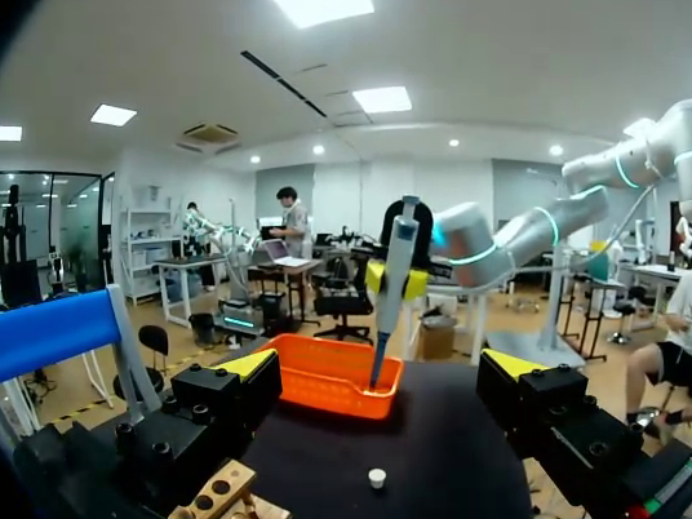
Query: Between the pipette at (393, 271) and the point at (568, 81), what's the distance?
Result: Measured point to point, the pipette at (393, 271) and the point at (568, 81) are 3.0 metres apart.
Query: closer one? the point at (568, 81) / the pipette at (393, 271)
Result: In the comparison between the point at (568, 81) and the pipette at (393, 271), the closer to the camera is the pipette at (393, 271).
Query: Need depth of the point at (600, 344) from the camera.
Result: Looking through the camera, the point at (600, 344) is about 1.8 metres away.
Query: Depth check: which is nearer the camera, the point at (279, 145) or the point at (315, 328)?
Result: Out of the point at (279, 145) and the point at (315, 328), closest to the camera is the point at (315, 328).
